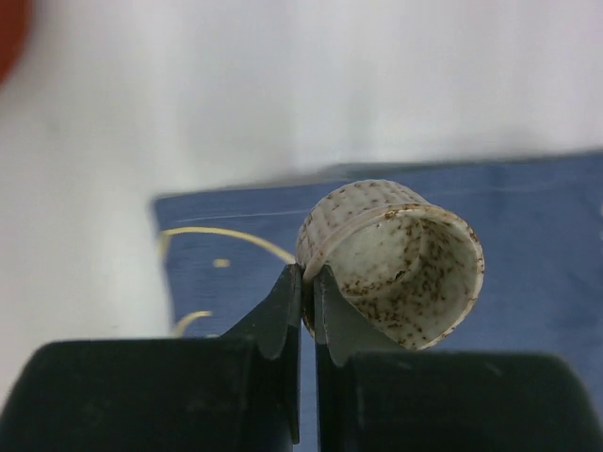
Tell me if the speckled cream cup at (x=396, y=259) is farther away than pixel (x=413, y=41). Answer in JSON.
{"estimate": false}
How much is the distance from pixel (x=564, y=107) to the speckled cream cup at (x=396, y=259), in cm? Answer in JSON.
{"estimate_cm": 23.0}
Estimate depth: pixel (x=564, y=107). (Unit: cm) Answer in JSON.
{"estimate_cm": 28.6}
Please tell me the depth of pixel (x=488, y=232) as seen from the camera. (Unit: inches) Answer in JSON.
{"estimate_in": 11.9}
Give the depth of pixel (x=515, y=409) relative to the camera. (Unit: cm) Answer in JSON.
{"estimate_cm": 3.0}
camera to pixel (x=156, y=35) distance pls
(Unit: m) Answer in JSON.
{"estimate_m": 0.228}
